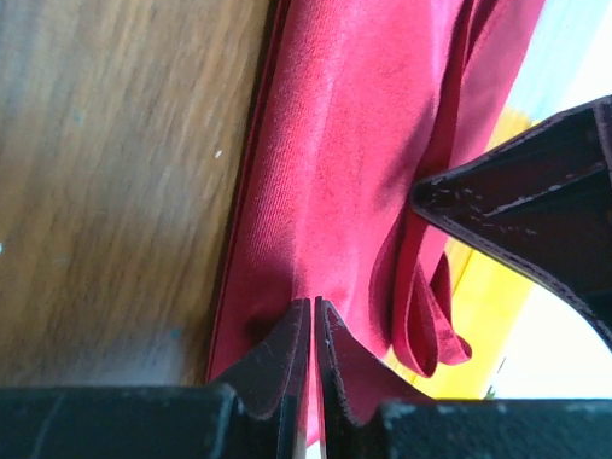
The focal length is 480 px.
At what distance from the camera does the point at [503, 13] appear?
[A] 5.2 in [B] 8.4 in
B
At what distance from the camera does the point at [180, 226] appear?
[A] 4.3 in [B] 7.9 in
A
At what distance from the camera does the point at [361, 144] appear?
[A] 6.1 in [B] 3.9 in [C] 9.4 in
A
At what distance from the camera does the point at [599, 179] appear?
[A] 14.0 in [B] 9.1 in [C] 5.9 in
C
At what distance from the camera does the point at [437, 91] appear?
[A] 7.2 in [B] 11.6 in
A
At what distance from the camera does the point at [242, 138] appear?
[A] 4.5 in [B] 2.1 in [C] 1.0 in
A
